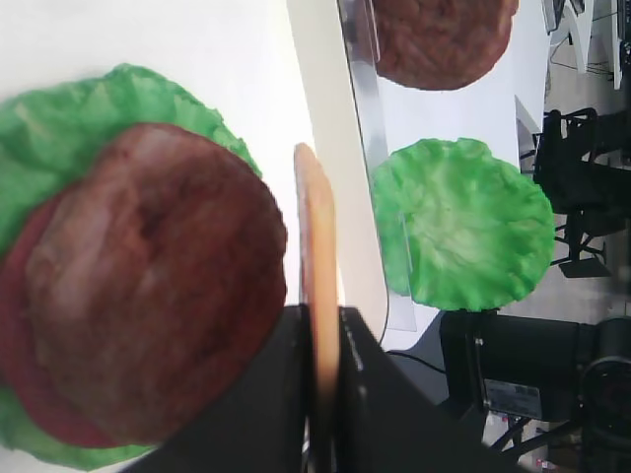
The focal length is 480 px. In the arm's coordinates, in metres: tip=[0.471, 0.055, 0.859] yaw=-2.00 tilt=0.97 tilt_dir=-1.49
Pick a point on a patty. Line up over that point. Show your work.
Patty: pixel (147, 285)
Going straight down, the gripper lands at: (214, 312)
Offset right in the picture ≈ -0.024 m
Offset up in the picture ≈ 0.011 m
Picture right, in the arm's axes = (cos(yaw), sin(yaw)) = (cos(-2.00), sin(-2.00)) = (-0.416, -0.909)
Picture up, in the arm's axes = (-sin(yaw), cos(yaw)) = (0.909, -0.416)
Move = offset right * picture right + offset up * picture up = -0.024 * (-0.416, -0.909) + 0.011 * (0.909, -0.416) = (0.020, 0.017) m
Target = tip + move = (0.471, 0.055) + (0.020, 0.017) = (0.491, 0.072) m
Length of the move = sqrt(0.020^2 + 0.017^2) = 0.026 m
Lined up already (within 0.02 m)? 0.026 >= 0.02, so no
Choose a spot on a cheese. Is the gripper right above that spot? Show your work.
Cheese: pixel (317, 227)
Going straight down, the gripper lands at: (214, 312)
Offset right in the picture ≈ -0.022 m (as if seen from straight overhead; perspective puts the point's pixel right of the landing spot)
Offset up in the picture ≈ 0.025 m
Picture right, in the arm's axes = (cos(yaw), sin(yaw)) = (cos(-2.00), sin(-2.00)) = (-0.416, -0.909)
Picture up, in the arm's axes = (-sin(yaw), cos(yaw)) = (0.909, -0.416)
Move = offset right * picture right + offset up * picture up = -0.022 * (-0.416, -0.909) + 0.025 * (0.909, -0.416) = (0.032, 0.010) m
Target = tip + move = (0.471, 0.055) + (0.032, 0.010) = (0.503, 0.065) m
Length of the move = sqrt(0.032^2 + 0.010^2) = 0.034 m
Lined up (within 0.02 m)? 0.034 >= 0.02, so no
